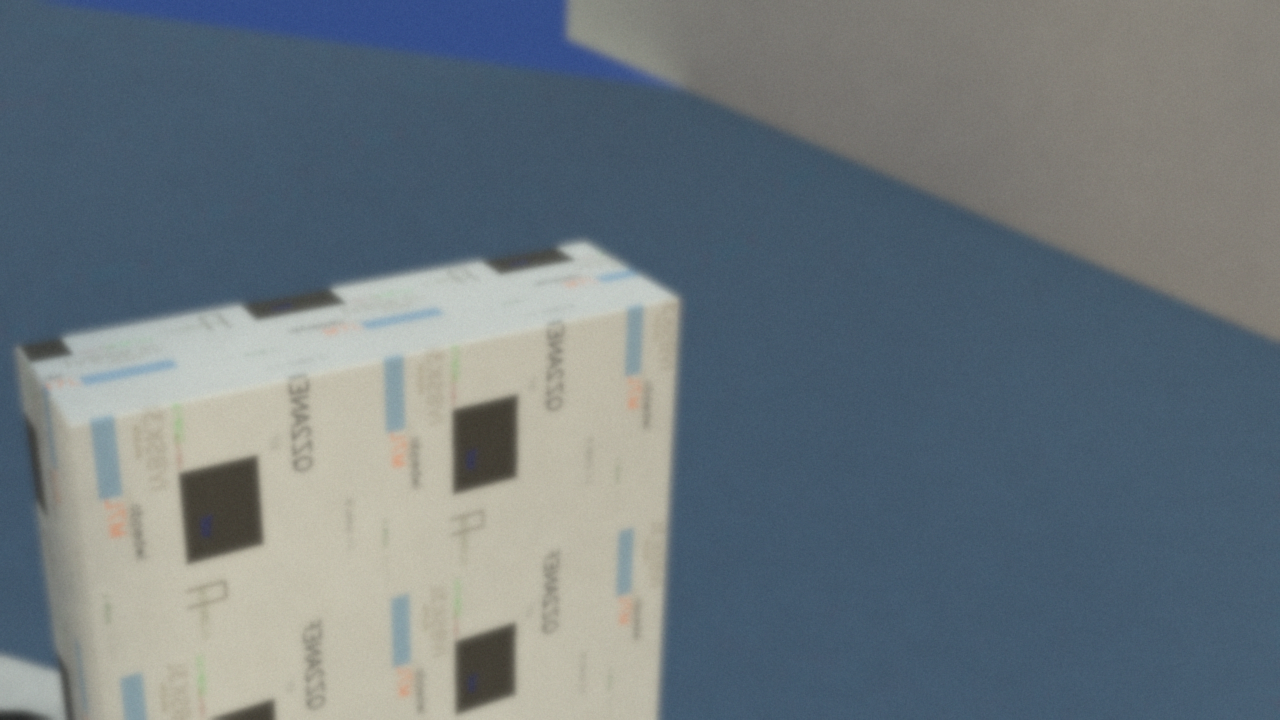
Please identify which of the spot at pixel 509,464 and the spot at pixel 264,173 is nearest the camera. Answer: the spot at pixel 509,464
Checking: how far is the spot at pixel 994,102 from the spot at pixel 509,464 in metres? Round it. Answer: ~3.5 meters
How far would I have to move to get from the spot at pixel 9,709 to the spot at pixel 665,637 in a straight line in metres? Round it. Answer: ~1.5 meters
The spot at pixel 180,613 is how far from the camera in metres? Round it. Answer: ~0.4 meters
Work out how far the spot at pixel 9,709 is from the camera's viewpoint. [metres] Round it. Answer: ~0.7 meters
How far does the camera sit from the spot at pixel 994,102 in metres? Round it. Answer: ~3.9 meters
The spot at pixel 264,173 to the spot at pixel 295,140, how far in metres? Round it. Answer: ~0.3 meters
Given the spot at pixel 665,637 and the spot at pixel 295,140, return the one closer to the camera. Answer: the spot at pixel 665,637
